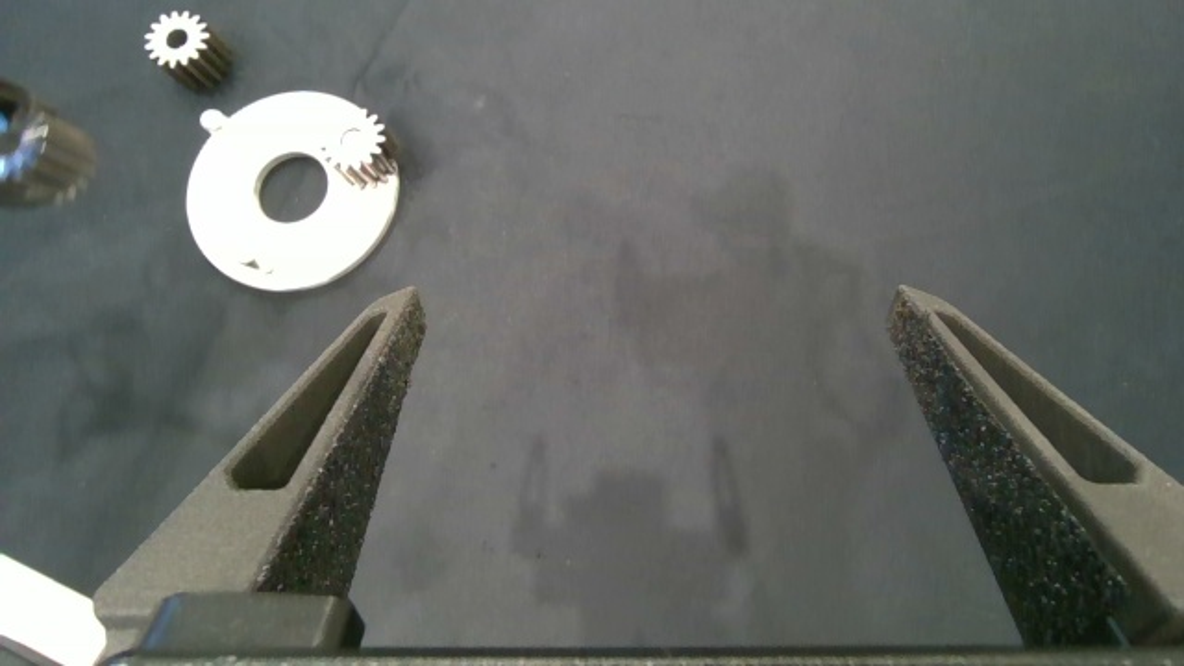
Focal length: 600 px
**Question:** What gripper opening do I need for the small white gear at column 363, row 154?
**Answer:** 0.039 meters.

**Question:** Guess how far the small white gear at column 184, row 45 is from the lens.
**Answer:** 0.406 meters.

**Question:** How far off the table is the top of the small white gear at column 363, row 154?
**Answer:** 0.023 meters.

